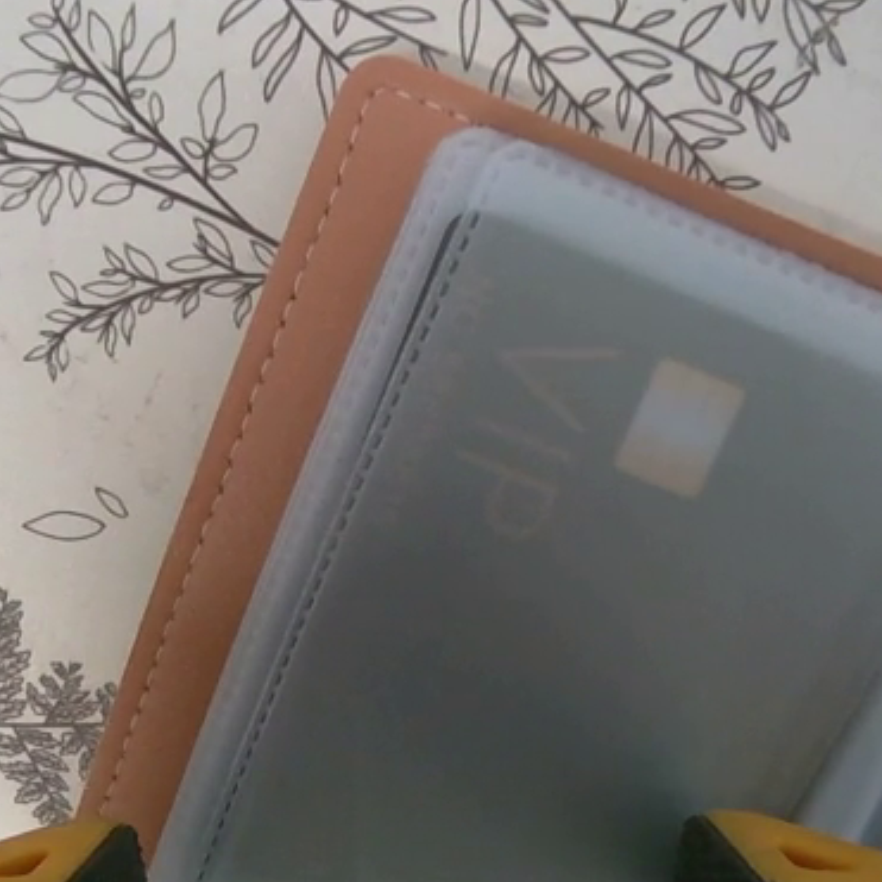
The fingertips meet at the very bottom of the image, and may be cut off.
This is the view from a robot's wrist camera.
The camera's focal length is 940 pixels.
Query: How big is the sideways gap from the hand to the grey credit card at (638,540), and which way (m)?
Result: 0.022 m to the right.
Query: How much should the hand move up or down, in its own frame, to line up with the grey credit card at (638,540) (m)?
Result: 0.031 m up.
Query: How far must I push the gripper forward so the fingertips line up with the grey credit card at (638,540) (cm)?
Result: Approx. 1.1 cm.
